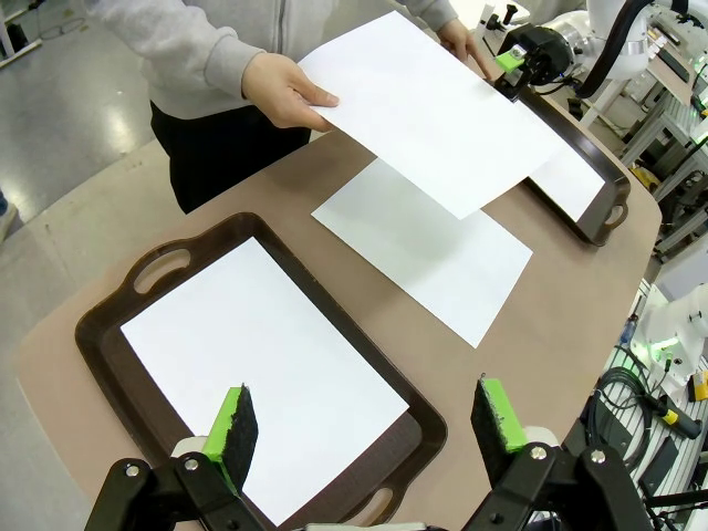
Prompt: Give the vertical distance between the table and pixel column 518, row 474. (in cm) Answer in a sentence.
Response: Its height is 39 centimetres.

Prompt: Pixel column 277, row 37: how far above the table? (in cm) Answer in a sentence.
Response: It's 15 centimetres up.

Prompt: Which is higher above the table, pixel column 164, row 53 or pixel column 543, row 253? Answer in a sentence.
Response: Pixel column 164, row 53 is higher.

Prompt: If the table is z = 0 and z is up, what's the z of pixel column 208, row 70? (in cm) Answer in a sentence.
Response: Its height is 18 centimetres.

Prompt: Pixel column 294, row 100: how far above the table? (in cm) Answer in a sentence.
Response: It's 18 centimetres up.

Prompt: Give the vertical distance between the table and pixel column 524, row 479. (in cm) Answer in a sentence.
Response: It's 39 centimetres up.

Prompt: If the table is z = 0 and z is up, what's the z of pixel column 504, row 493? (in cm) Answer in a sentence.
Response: It's 39 centimetres up.

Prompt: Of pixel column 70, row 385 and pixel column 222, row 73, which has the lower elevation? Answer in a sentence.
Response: Pixel column 70, row 385 is lower.

